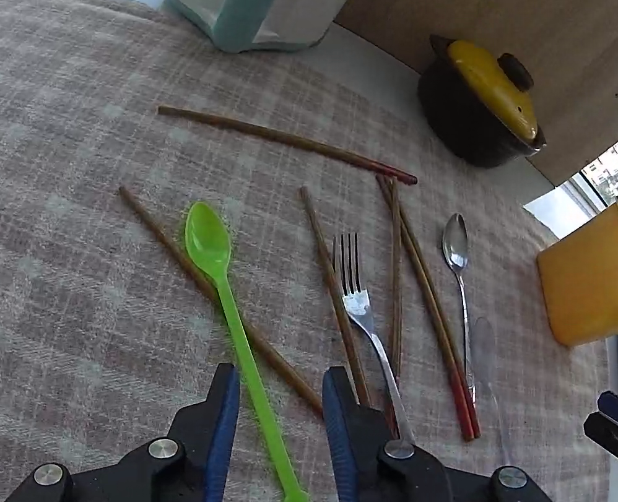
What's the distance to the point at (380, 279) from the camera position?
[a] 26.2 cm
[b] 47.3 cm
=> a
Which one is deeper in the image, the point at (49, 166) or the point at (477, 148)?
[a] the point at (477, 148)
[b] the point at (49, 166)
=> a
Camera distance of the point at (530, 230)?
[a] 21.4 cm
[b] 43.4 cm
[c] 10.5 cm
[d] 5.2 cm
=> b
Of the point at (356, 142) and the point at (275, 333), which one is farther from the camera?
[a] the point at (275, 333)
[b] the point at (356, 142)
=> b
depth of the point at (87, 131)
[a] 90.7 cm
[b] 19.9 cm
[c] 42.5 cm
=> b
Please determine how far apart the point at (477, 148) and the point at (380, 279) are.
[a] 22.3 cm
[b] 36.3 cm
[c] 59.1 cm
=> a
